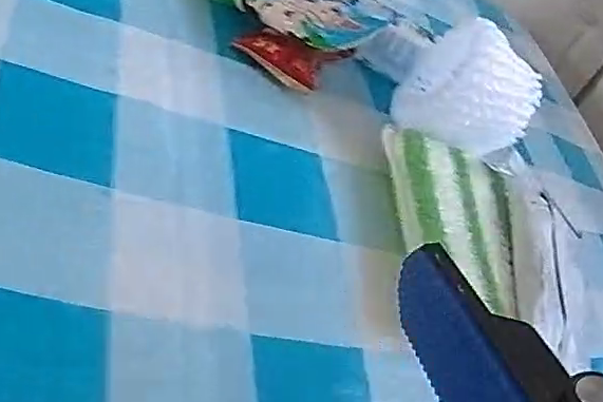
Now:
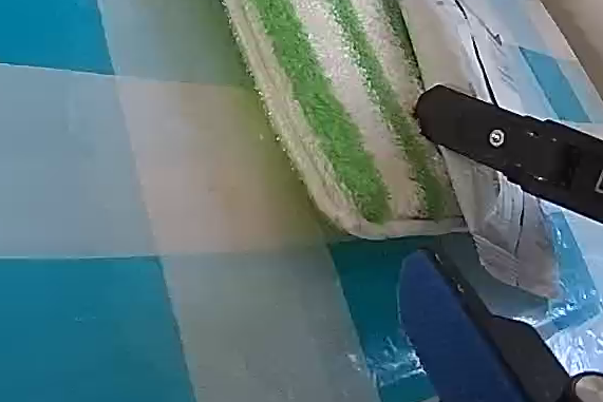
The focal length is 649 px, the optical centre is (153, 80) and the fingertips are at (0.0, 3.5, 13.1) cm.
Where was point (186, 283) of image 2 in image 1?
[375, 364]
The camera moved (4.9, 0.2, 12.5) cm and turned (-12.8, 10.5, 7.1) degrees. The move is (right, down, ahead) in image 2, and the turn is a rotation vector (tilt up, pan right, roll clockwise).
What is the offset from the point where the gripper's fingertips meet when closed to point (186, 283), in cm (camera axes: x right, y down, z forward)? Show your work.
Match in image 1: (375, 364)
Lens distortion: too large to triangulate
Depth by eye ≈ 15.6 cm
Right of the camera ≈ 0.8 cm
Down from the camera ≈ 5.1 cm
From the fingertips = (right, down, depth) − fingertips = (0.8, 5.1, 15.6) − (0.0, 3.5, 13.1) = (0.8, 1.6, 2.5) cm
If I closed now, would that point be between the fingertips? no
